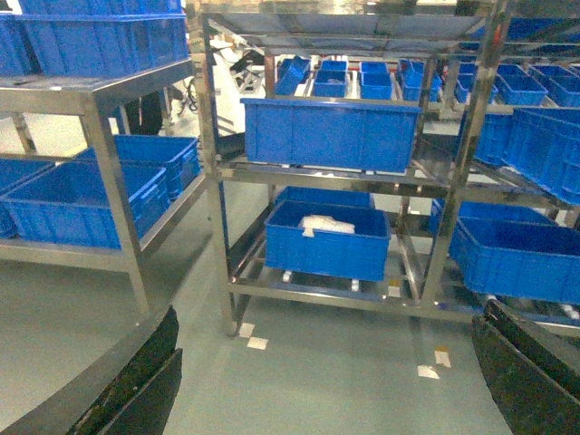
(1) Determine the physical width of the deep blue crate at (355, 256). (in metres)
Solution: My estimate is 0.399 metres.
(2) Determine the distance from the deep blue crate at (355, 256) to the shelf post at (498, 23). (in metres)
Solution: About 0.729 metres, straight-line.
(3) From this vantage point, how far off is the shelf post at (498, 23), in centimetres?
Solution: Approximately 75.2 centimetres.
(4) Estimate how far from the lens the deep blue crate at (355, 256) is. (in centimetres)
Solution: Estimated at 121.5 centimetres.
